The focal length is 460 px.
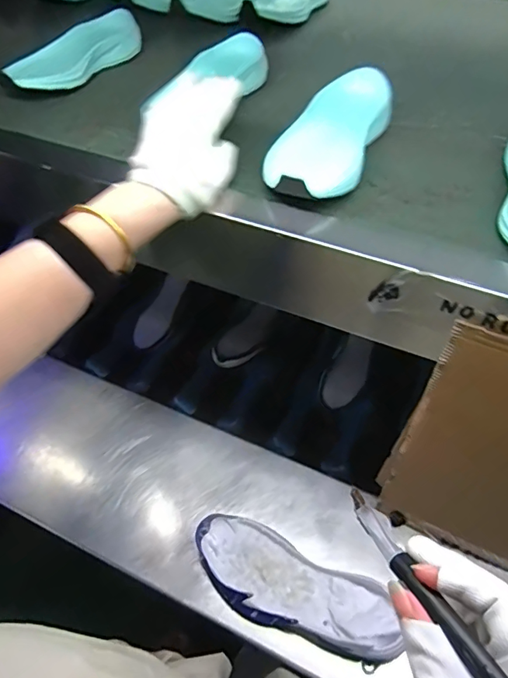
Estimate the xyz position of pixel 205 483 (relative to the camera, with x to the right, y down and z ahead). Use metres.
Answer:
(-0.070, 0.210, 0.672)

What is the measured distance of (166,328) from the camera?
0.890m

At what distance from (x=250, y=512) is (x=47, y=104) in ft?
1.923

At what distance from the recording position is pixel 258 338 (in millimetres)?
813

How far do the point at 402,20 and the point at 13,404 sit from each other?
862 millimetres

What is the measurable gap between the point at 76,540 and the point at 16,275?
44.8 centimetres

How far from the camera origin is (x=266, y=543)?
603 millimetres

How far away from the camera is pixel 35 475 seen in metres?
0.686

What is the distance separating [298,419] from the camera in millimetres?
794

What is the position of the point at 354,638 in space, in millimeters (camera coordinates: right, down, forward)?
(112, 332, 514)

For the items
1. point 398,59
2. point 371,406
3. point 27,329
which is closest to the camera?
point 27,329

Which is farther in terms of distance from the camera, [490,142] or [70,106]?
[70,106]

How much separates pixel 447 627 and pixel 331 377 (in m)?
0.567

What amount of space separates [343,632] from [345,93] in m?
0.588

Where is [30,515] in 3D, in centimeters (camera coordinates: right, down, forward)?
(-31.5, 24.8, 65.1)

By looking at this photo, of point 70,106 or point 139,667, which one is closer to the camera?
point 139,667

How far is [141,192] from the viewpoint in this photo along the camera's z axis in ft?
1.205

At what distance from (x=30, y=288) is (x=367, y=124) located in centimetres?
34.8

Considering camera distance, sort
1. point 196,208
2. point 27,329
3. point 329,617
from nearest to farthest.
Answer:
1. point 27,329
2. point 196,208
3. point 329,617

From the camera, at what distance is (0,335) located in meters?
0.330

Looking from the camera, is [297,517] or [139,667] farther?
[297,517]

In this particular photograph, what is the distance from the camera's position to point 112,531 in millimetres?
634

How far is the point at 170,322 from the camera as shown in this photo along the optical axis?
2.925ft
